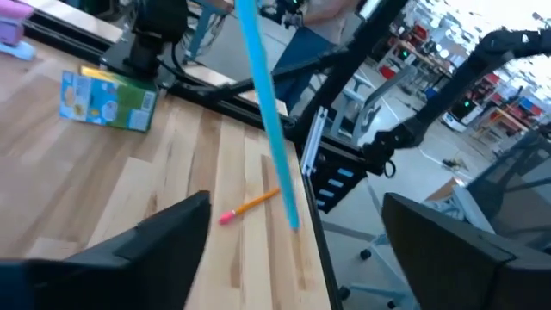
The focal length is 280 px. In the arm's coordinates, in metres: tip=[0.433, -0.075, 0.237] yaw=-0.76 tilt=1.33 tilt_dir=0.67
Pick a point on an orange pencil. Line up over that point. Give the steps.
Orange pencil: pixel (230, 214)
Spot straight below the gripper: below the picture
Gap right in the picture ≈ 0.040 m
Gap up in the picture ≈ 0.210 m
Picture right, in the arm's axes = (cos(yaw), sin(yaw)) = (cos(-0.76), sin(-0.76)) = (0.725, -0.689)
Picture up, in the arm's axes = (-sin(yaw), cos(yaw)) = (0.689, 0.725)
Move = gap right * picture right + gap up * picture up = 0.040 * (0.725, -0.689) + 0.210 * (0.689, 0.725) = (0.174, 0.125) m
Target = tip + move = (0.433, -0.075) + (0.174, 0.125) = (0.607, 0.050) m
Distance to move = sqrt(0.174^2 + 0.125^2) = 0.214 m
Already lined up (within 0.02 m)? 0.214 >= 0.02, so no
